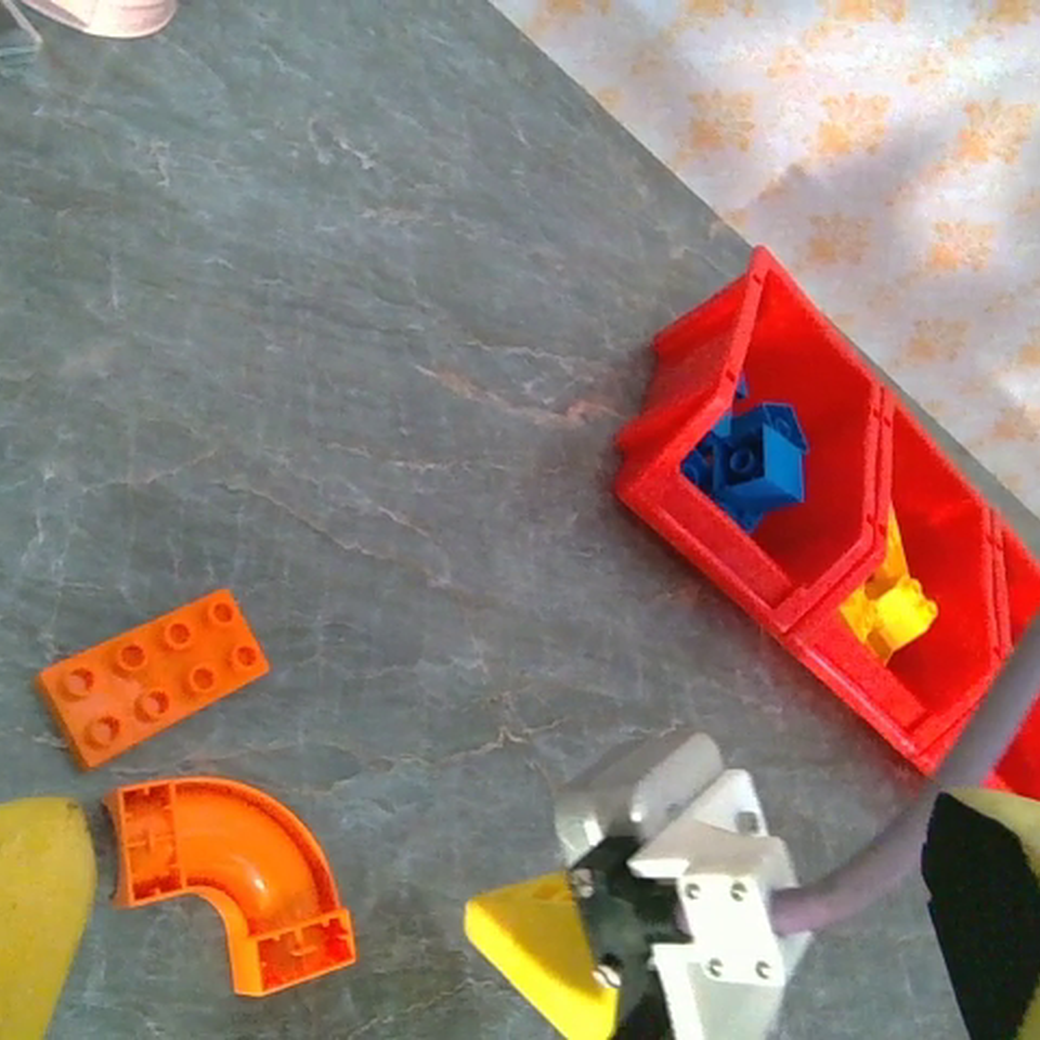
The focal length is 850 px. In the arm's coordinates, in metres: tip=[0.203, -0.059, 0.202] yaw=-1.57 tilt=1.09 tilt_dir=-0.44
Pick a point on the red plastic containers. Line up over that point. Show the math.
Red plastic containers: at (687, 531)
Spot straight below the gripper: (56, 907)
Offset right in the picture: about 0.242 m
Offset up in the picture: about 0.174 m
Picture right, in the arm's axes = (cos(yaw), sin(yaw)) = (cos(-1.57), sin(-1.57)) = (0.001, -1.000)
Picture up, in the arm's axes = (-sin(yaw), cos(yaw)) = (1.000, 0.001)
Move = offset right * picture right + offset up * picture up = 0.242 * (0.001, -1.000) + 0.174 * (1.000, 0.001) = (0.174, -0.242) m
Goal = tip + move = (0.203, -0.059) + (0.174, -0.242) = (0.377, -0.301) m
Length of the move = sqrt(0.174^2 + (-0.242)^2) = 0.298 m
Lined up before the move (within 0.02 m)? 0.298 >= 0.02, so no
